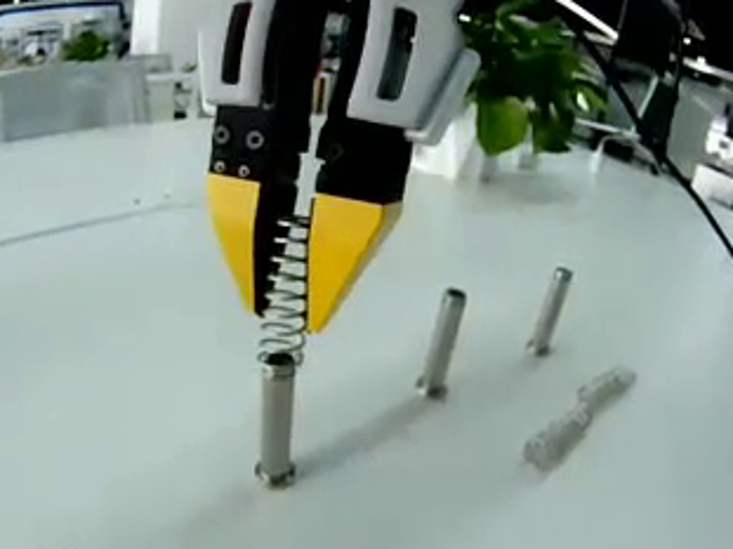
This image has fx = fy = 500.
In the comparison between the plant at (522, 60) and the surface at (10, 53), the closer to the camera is the plant at (522, 60).
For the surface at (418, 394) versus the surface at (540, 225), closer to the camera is the surface at (418, 394).
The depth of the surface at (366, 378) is 0.266 m.
